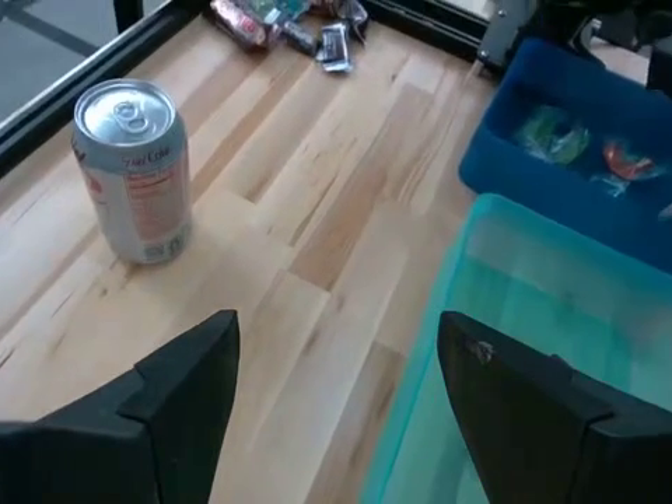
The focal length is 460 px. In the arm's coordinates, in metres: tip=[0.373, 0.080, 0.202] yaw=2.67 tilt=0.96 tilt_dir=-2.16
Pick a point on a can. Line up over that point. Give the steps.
Can: at (129, 139)
Spot straight below the gripper: (269, 477)
Error right in the image ≈ -0.093 m
Error up in the image ≈ 0.146 m
Image right, in the arm's axes = (cos(yaw), sin(yaw)) = (cos(2.67), sin(2.67)) = (-0.891, 0.454)
Image up, in the arm's axes = (-sin(yaw), cos(yaw)) = (-0.454, -0.891)
Move = error right × image right + error up × image up = -0.093 × (-0.891, 0.454) + 0.146 × (-0.454, -0.891) = (0.017, -0.172) m
Target = tip + move = (0.373, 0.080) + (0.017, -0.172) = (0.390, -0.092) m
Length of the move = √(0.017² + (-0.172)²) = 0.173 m
Lined up before moving (within 0.02 m)? 0.173 ≥ 0.02, so no
